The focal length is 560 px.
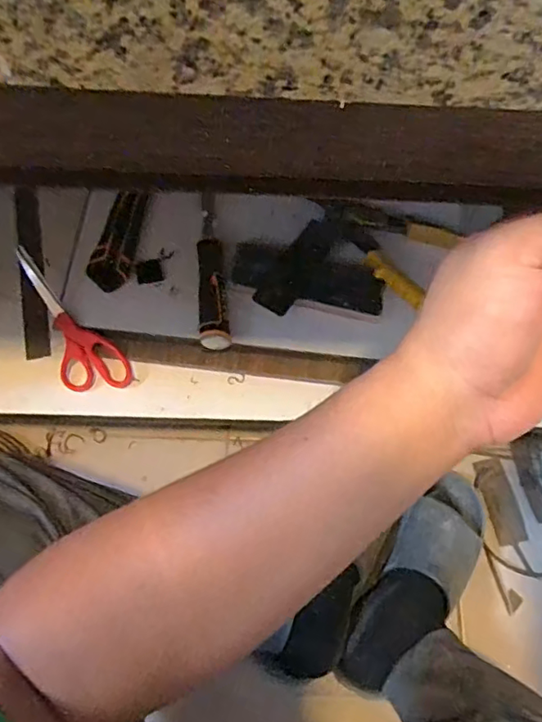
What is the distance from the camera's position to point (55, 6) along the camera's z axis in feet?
0.483

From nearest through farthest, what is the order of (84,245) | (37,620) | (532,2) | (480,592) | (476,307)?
1. (532,2)
2. (476,307)
3. (37,620)
4. (84,245)
5. (480,592)

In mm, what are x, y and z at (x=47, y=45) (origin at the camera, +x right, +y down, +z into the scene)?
(-63, -89, 158)

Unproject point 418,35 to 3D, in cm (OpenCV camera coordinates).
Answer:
(4.0, -8.8, 15.2)

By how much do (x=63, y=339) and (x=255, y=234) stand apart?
0.255 meters

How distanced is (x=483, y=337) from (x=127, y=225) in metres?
0.525

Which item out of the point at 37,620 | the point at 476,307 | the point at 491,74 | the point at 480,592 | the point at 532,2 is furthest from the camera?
the point at 480,592

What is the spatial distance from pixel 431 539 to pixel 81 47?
634mm

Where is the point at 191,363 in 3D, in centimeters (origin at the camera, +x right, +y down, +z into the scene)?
(-9.1, 0.3, 64.8)

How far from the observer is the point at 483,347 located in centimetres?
22.6

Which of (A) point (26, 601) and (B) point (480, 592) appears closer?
(A) point (26, 601)

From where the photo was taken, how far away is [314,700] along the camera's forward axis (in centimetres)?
68.2

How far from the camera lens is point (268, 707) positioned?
0.670 m

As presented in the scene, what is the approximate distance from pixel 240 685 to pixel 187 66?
692 millimetres

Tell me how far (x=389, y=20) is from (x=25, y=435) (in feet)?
2.373

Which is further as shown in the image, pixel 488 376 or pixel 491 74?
pixel 488 376

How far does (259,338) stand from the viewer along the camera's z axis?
618 mm

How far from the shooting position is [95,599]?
0.814 feet

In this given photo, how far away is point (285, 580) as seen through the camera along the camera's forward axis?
0.252 meters

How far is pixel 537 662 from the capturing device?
70.1cm

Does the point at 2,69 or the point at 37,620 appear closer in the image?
the point at 2,69

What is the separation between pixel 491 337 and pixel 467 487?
567mm

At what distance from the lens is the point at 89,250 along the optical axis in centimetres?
64.7
